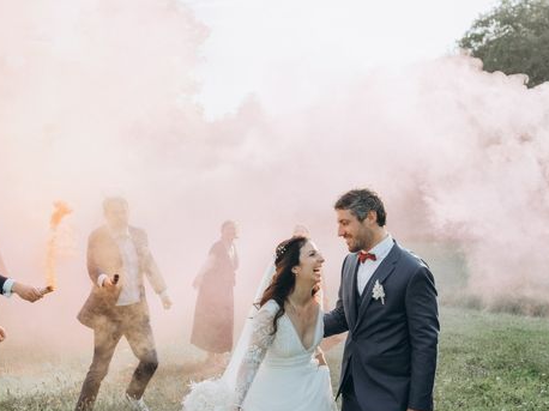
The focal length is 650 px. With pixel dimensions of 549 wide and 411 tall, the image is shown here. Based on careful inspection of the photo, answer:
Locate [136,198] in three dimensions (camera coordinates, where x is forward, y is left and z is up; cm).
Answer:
(2038, 424, 21)

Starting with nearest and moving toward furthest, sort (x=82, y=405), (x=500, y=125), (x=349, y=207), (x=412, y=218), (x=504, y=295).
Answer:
1. (x=349, y=207)
2. (x=82, y=405)
3. (x=500, y=125)
4. (x=504, y=295)
5. (x=412, y=218)

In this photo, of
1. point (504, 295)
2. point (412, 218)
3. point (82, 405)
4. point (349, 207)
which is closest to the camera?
point (349, 207)

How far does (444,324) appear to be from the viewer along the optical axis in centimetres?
1674

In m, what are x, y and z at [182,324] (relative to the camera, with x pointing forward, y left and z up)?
(17.45, 2.43, -3.16)

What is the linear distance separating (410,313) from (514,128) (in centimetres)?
1391

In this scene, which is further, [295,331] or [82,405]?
[82,405]

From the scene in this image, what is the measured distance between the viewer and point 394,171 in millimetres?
19985

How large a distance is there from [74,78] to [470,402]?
13317mm

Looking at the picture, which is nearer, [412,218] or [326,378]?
[326,378]

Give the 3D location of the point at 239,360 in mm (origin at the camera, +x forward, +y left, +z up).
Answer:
(5945, 322, -1412)

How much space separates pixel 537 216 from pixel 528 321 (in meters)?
3.48

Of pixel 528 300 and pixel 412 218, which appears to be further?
pixel 412 218

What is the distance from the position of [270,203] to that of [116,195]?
1164 centimetres

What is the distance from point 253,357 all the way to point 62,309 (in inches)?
515

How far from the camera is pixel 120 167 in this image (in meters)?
19.7

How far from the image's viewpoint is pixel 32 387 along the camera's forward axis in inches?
390

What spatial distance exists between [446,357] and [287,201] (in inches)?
356

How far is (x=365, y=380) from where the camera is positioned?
15.9ft

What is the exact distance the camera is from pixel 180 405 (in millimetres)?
8859

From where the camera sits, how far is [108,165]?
1913 centimetres

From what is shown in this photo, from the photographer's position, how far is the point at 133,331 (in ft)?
27.4

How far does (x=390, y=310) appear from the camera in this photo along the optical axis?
4713 mm
